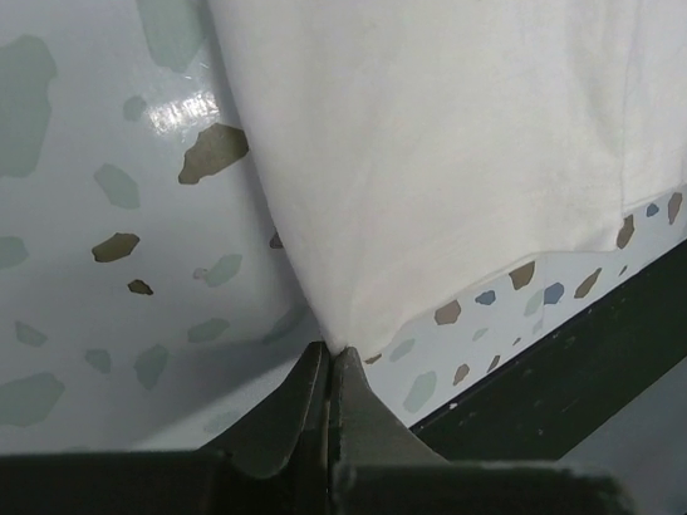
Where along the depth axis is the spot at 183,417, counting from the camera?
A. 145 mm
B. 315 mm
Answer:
A.
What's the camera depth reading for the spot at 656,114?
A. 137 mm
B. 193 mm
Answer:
B.
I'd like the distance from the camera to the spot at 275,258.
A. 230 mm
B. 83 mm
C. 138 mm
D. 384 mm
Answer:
C.
